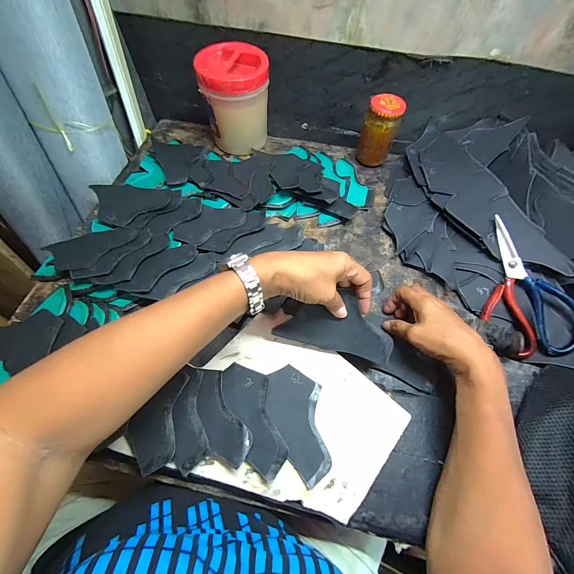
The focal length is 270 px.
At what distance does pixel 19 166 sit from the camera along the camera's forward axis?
45.0 centimetres

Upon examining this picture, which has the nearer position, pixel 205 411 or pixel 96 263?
pixel 205 411

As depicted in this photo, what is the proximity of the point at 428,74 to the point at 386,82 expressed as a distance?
6.8 centimetres

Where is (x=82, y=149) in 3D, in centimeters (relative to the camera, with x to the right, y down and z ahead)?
(-34.8, -23.4, 46.3)

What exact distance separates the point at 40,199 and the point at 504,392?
734 millimetres

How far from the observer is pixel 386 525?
285 mm

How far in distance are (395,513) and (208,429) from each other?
8.56 inches

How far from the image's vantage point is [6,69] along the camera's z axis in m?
0.40

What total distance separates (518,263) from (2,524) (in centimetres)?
54.8

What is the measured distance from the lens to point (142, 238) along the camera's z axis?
430mm

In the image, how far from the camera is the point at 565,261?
367 mm

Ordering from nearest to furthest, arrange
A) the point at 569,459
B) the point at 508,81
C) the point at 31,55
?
1. the point at 569,459
2. the point at 31,55
3. the point at 508,81

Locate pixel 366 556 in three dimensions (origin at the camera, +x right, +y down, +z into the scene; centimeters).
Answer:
(9.8, 33.0, 33.5)

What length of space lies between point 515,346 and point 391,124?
39.5 cm

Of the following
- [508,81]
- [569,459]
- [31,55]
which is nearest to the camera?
[569,459]

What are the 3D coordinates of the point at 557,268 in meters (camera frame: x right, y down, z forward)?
(0.367, -0.026, 0.370)

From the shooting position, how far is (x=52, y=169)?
493mm

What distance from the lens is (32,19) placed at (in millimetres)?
349

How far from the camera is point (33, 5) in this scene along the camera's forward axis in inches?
13.47

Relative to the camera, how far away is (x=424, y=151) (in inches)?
20.44

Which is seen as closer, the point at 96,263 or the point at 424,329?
the point at 424,329

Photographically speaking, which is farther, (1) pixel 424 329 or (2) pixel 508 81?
(2) pixel 508 81

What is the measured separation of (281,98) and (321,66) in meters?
0.10
